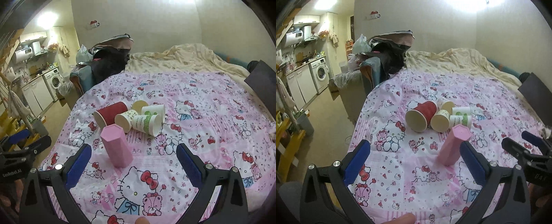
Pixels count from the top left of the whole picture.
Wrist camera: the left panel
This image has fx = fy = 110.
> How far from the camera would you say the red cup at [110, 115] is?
Around 37.9 cm
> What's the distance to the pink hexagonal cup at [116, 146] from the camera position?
Around 22.1 cm
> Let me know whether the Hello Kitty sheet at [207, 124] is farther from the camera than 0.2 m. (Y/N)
Y
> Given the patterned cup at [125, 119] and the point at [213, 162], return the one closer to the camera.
The point at [213, 162]
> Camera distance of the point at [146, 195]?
Around 19.5 cm
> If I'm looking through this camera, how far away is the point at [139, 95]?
Around 58.5 cm
